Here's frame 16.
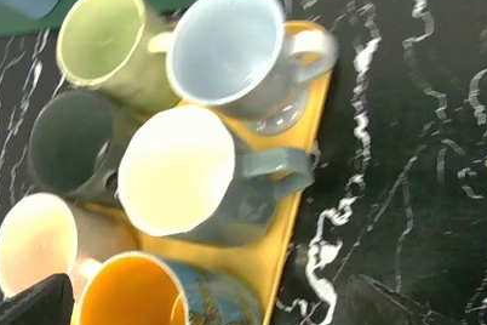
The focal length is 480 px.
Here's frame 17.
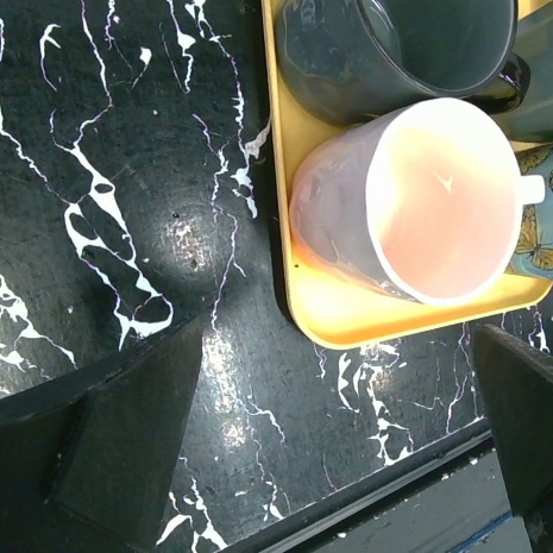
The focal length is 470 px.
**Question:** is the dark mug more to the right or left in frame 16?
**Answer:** left

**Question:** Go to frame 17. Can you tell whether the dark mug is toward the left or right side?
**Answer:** right

